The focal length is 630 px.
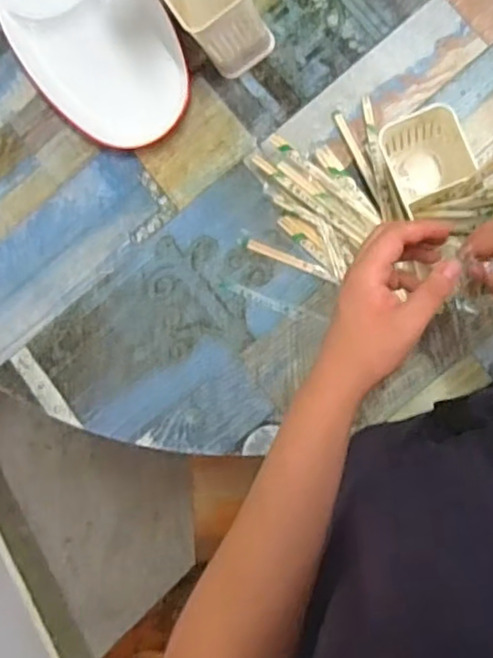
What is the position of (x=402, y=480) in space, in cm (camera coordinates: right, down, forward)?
(11.9, 11.3, 47.9)

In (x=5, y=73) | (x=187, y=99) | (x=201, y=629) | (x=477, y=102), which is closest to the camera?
(x=201, y=629)

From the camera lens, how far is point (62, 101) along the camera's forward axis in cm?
74.6

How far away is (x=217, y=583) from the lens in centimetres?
42.7

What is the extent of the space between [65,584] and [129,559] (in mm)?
136

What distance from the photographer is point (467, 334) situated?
656 millimetres

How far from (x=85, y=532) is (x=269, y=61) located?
1181 mm

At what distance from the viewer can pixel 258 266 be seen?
28.26 inches

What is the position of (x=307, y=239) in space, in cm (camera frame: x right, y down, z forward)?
(6.9, -10.1, 69.5)

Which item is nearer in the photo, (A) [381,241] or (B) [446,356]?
(A) [381,241]

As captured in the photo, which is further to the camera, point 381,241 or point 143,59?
point 143,59

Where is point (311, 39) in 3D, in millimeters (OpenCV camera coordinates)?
(75, -334, 701)

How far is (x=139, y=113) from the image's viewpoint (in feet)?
2.396

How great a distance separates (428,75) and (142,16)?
34.7 cm

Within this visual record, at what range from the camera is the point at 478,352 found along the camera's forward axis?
0.656 m

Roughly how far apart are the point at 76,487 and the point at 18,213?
0.917 m

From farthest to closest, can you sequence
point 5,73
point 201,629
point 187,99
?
1. point 5,73
2. point 187,99
3. point 201,629

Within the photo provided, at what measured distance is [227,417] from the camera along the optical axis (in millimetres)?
734

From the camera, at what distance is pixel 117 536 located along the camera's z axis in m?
1.542

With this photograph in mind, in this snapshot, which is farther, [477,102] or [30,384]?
[30,384]

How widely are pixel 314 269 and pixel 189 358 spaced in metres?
0.176

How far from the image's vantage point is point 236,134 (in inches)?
28.47

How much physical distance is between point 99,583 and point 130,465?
251mm
